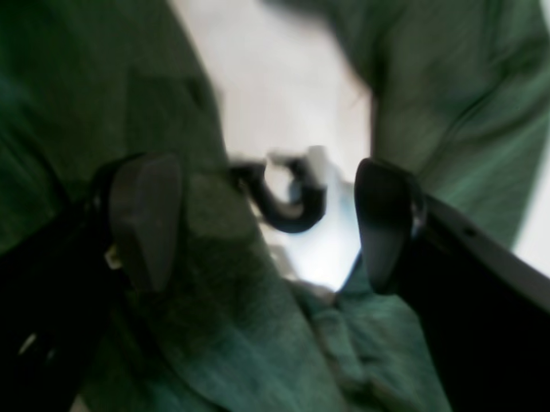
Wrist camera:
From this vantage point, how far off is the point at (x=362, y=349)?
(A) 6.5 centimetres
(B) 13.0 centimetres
B
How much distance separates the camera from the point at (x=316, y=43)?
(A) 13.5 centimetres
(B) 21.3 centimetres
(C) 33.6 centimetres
A
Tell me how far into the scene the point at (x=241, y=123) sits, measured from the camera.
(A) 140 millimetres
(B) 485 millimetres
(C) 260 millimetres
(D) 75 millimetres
A
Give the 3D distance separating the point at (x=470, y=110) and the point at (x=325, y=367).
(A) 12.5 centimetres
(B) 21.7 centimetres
A
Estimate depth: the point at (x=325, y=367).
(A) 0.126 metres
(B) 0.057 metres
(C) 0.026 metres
A
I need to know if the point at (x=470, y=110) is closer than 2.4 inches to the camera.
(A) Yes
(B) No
B
